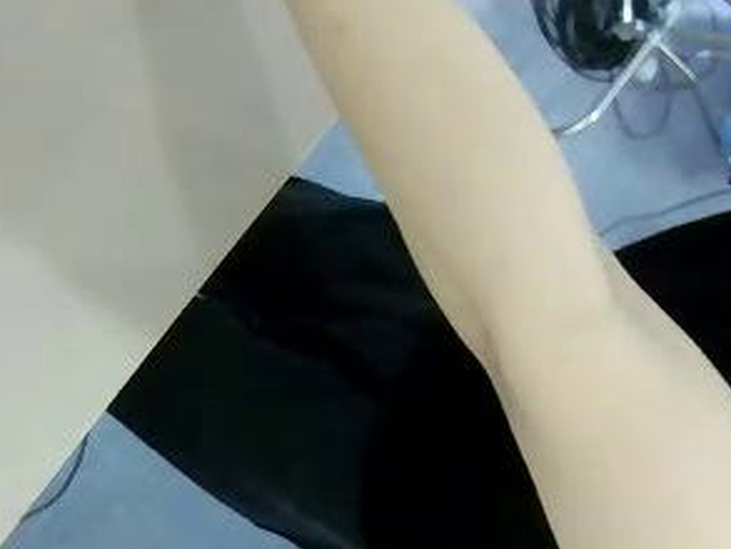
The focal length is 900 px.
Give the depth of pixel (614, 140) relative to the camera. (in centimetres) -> Around 237.1 centimetres.
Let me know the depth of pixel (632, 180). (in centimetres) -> Roughly 246.3 centimetres.
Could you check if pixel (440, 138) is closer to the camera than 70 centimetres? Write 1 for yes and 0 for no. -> 1
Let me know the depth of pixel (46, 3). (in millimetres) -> Depth: 464 millimetres.
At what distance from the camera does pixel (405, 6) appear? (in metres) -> Looks like 0.348 metres.
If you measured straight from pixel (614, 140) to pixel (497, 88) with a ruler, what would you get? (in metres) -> 2.132 metres or so.
